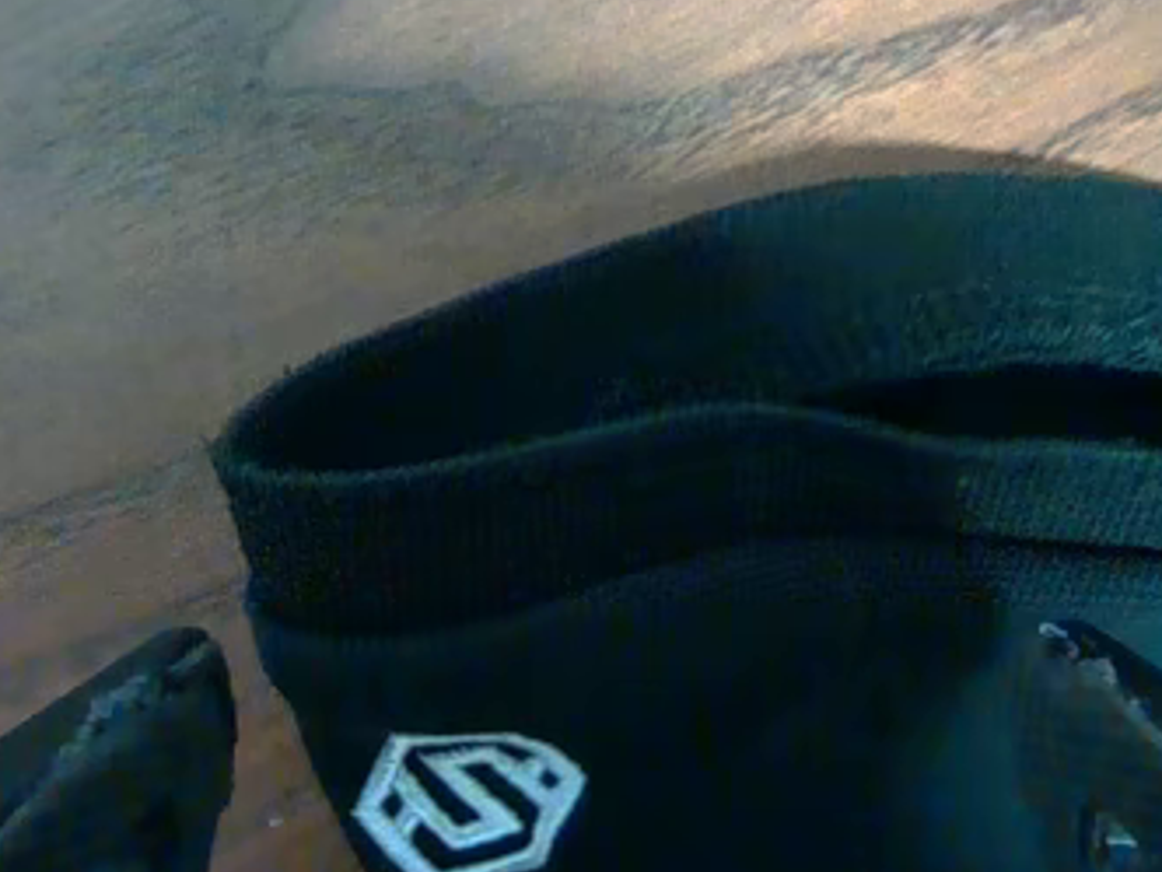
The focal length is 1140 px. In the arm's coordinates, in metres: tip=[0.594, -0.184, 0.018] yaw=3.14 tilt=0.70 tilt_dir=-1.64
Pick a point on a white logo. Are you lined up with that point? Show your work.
White logo: at (467, 800)
Where the gripper would land if lowered vertically: (617, 684)
Gap right in the picture ≈ -0.012 m
Gap up in the picture ≈ -0.009 m
Picture right, in the arm's axes = (cos(yaw), sin(yaw)) = (cos(3.14), sin(3.14)) = (-1.000, 0.002)
Picture up, in the arm's axes = (-sin(yaw), cos(yaw)) = (-0.002, -1.000)
Move = gap right × picture right + gap up × picture up = -0.012 × (-1.000, 0.002) + (-0.009) × (-0.002, -1.000) = (0.012, 0.009) m
Goal = tip + move = (0.594, -0.184) + (0.012, 0.009) = (0.606, -0.175) m
Length of the move = √(0.012² + 0.009²) = 0.015 m
Lined up (within 0.02 m)? 0.015 < 0.02, so yes
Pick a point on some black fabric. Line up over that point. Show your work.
Black fabric: at (670, 509)
Where the gripper would land if lowered vertically: (617, 684)
Gap right in the picture ≈ 0.004 m
Gap up in the picture ≈ 0.015 m
Picture right, in the arm's axes = (cos(yaw), sin(yaw)) = (cos(3.14), sin(3.14)) = (-1.000, 0.002)
Picture up, in the arm's axes = (-sin(yaw), cos(yaw)) = (-0.002, -1.000)
Move = gap right × picture right + gap up × picture up = 0.004 × (-1.000, 0.002) + 0.015 × (-0.002, -1.000) = (-0.004, -0.015) m
Goal = tip + move = (0.594, -0.184) + (-0.004, -0.015) = (0.590, -0.199) m
Length of the move = √((-0.004)² + (-0.015)²) = 0.016 m
Lined up to begin with (within 0.02 m)? 0.016 < 0.02, so yes
